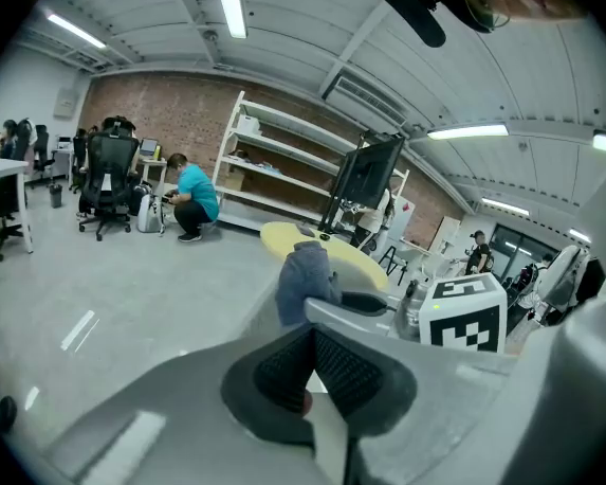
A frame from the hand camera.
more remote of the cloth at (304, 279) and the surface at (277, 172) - The surface at (277, 172).
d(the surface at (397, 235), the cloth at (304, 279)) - 3.32m.
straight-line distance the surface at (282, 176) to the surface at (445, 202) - 4.58m.
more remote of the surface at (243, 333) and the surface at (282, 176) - The surface at (282, 176).
